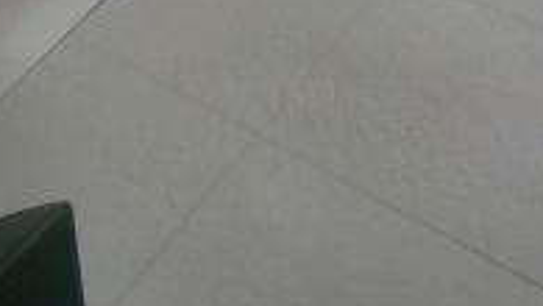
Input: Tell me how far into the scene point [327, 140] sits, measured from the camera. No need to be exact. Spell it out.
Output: Twenty centimetres.
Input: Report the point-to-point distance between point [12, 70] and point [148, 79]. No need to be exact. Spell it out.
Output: Six centimetres.
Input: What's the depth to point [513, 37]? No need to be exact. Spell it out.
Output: Twenty-two centimetres.
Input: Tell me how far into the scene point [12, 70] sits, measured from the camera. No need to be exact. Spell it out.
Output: Twenty-four centimetres.
